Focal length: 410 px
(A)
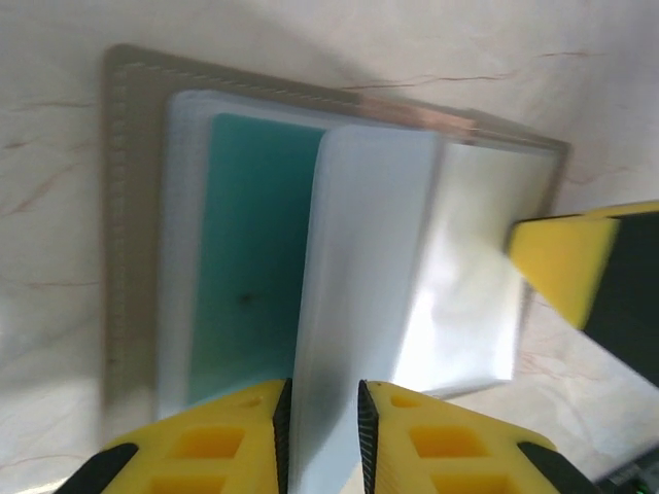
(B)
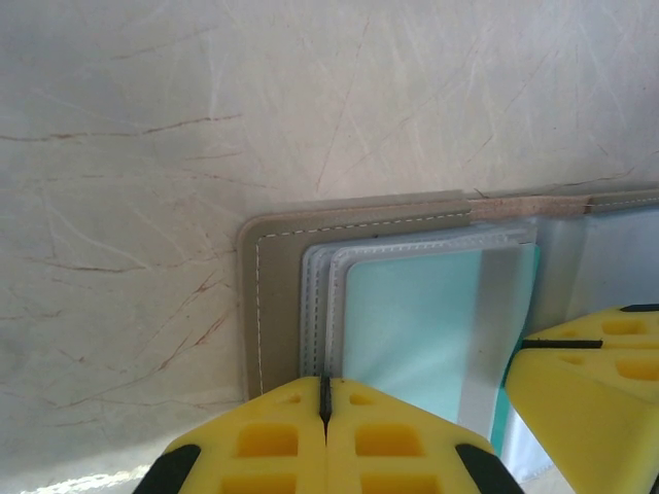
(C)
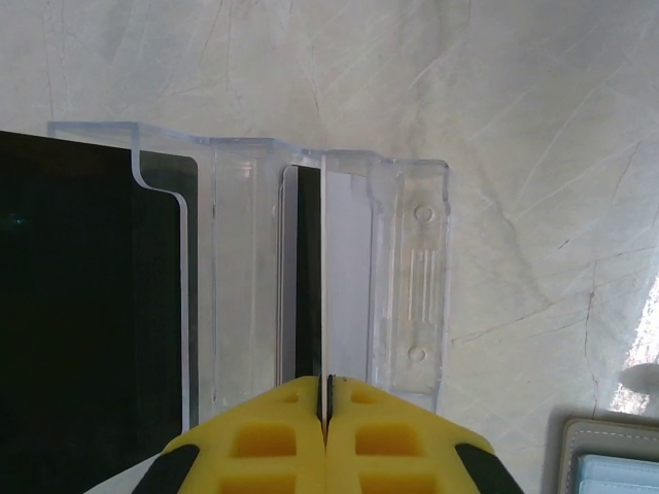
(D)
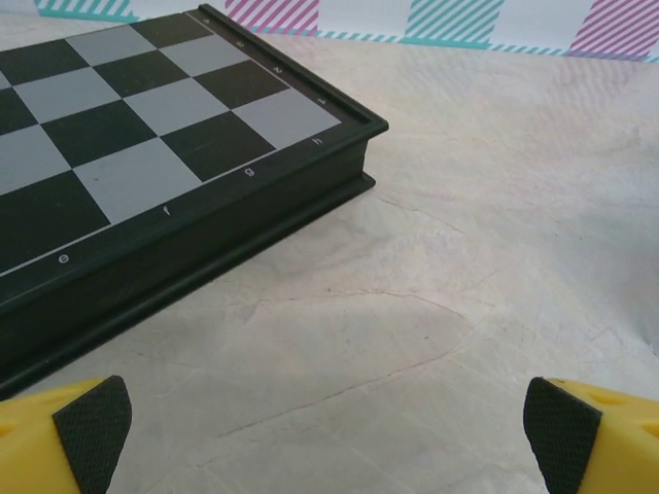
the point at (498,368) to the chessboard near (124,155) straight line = 19.0 centimeters.
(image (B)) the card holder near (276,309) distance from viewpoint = 8.9 centimeters.
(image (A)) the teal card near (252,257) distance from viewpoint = 10.6 centimeters.
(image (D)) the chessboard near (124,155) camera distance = 17.9 centimeters.
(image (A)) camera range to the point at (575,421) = 26.0 centimeters.
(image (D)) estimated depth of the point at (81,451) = 7.6 centimeters.
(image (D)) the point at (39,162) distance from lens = 17.3 centimeters.
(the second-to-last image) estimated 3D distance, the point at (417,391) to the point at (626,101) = 14.5 centimeters.
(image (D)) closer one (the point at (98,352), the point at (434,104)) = The point at (98,352).
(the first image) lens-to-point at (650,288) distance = 10.8 centimeters.
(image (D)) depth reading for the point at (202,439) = 14.7 centimeters.
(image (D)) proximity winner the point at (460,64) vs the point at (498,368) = The point at (498,368).
